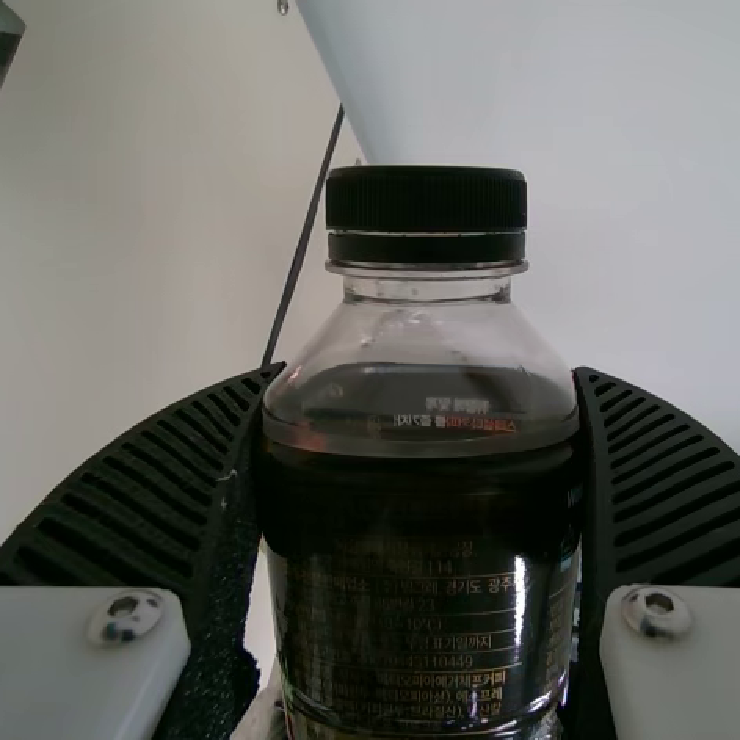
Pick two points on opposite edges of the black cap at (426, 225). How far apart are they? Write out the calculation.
Actual span ≈ 1.5 cm
Opposite edges: (426, 166), (426, 264)
Apparent span = 264 − 166 = 98 px
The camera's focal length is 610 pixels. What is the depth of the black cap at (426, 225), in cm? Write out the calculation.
Distance = focal length × actual span / apparent span = 610 × 1.5 / 98 = 9.3 cm
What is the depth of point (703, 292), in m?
0.761
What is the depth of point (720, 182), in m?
0.607
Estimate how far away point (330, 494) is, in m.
0.095
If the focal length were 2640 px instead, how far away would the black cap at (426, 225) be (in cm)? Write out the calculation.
Distance = focal length × actual span / apparent span = 2640 × 1.5 / 98 = 40.4 cm
